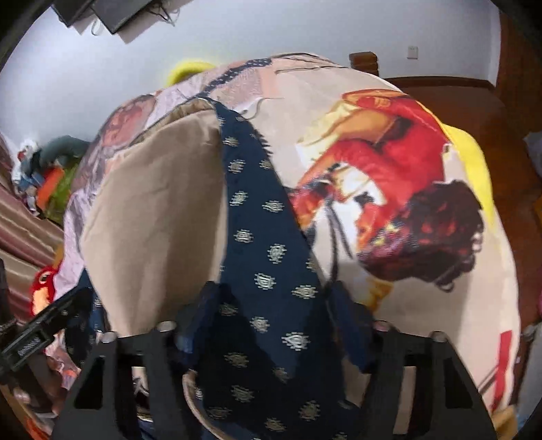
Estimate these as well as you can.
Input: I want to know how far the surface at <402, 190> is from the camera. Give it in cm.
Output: 11.0 centimetres
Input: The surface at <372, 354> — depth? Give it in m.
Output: 0.058 metres
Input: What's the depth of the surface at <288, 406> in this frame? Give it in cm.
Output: 8.0 centimetres
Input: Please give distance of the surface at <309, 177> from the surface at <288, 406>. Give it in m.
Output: 0.144 metres
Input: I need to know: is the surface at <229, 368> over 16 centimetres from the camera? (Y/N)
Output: N
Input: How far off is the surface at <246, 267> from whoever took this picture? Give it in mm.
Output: 119 millimetres
